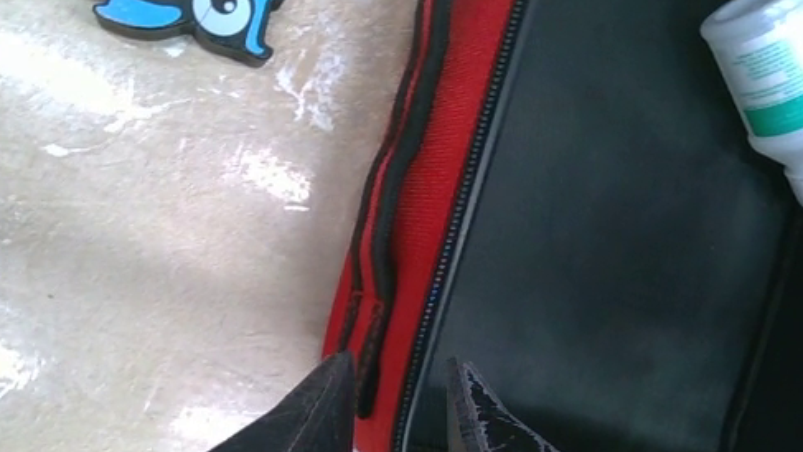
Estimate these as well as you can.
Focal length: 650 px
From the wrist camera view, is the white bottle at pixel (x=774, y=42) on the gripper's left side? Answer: no
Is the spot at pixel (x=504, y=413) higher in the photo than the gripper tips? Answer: No.
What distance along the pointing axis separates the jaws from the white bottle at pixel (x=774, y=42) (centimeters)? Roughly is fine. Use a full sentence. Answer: The forward offset of the white bottle at pixel (x=774, y=42) from the gripper's fingertips along the gripper's pointing direction is 15 cm.
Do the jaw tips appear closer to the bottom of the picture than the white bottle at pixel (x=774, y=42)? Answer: Yes.
